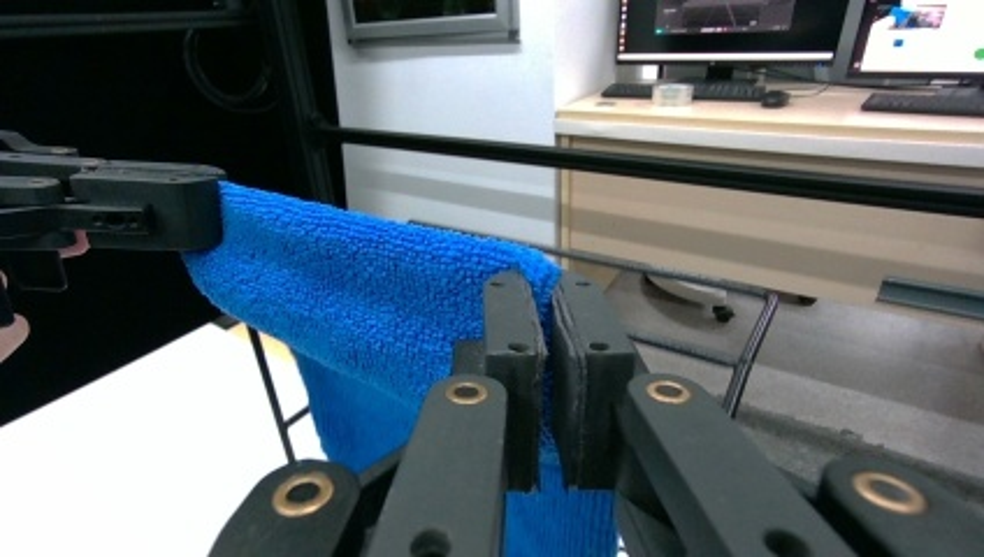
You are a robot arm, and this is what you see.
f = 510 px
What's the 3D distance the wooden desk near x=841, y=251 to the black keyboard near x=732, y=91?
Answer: 0.532 meters.
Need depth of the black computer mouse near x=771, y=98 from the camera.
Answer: 1.259 meters.
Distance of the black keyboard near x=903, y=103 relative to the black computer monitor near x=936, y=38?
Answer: 0.208 meters.
